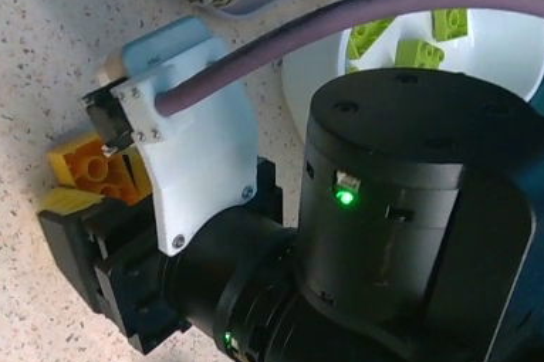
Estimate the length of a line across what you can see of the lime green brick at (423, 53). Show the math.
Physical span ≈ 3.7 cm
Edges: (397, 52), (444, 55)
Apparent span = √((444 − 397)² + (55 − 52)²) = 47 px
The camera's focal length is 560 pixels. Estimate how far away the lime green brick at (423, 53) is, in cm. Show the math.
Distance from the camera = focal length × physical span ÷ apparent span = 560 × 3.7 ÷ 47 = 44.1 cm
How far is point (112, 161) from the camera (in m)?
0.299
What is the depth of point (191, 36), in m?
0.198
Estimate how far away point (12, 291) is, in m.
0.297
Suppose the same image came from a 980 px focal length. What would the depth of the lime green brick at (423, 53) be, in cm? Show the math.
Distance from the camera = focal length × physical span ÷ apparent span = 980 × 3.7 ÷ 47 = 77.1 cm
